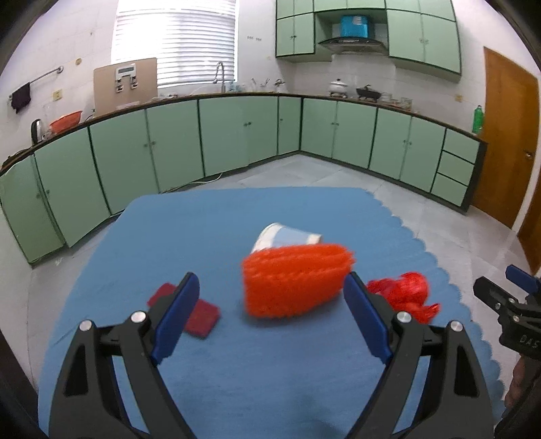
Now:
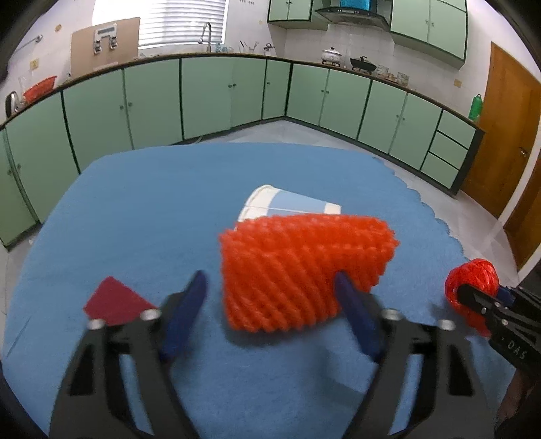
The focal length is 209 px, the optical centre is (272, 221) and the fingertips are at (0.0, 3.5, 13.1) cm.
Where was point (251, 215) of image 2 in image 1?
[262, 244]
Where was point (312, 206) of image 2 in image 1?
[301, 237]
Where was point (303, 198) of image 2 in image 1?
[296, 232]
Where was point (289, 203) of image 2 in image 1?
[287, 236]
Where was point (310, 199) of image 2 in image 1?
[301, 232]
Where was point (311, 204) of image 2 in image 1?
[301, 236]
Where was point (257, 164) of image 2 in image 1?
[268, 207]
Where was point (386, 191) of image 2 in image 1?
[370, 221]
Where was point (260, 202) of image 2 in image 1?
[268, 236]
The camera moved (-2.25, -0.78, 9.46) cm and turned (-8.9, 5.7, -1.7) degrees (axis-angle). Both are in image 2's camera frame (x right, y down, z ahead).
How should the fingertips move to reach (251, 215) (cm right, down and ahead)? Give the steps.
Match in image 1: (262, 244)
Lens distortion: too large to triangulate
Estimated depth ≈ 15.7 cm
Right of the camera = (x − centre x) × depth / focal length = (251 − 272) × 15.7 / 209 = -1.6 cm
Down from the camera = (y − centre y) × depth / focal length = (215 − 221) × 15.7 / 209 = -0.5 cm
From the fingertips = (right, down, depth) − fingertips = (-1.6, -0.5, 15.7) − (0.0, 3.5, 13.1) = (-1.6, -4.0, 2.6) cm
Between the fingers? no
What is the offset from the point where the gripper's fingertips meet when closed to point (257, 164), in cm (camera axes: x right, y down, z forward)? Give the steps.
Match in image 1: (268, 207)
Lens distortion: small
With the camera's turn undone = (268, 207) rotated by (8.9, -5.7, 1.7) degrees = (248, 173)
Parallax in x = 248 − 257 = -9 px, too small to triangulate
Estimated depth ≈ 29.0 cm
Right of the camera ≈ -2.1 cm
Down from the camera ≈ -8.3 cm
From the fingertips = (right, down, depth) − fingertips = (-2.1, -8.3, 29.0) − (0.0, 3.5, 13.1) = (-2.1, -11.8, 15.9) cm
Between the fingers? no
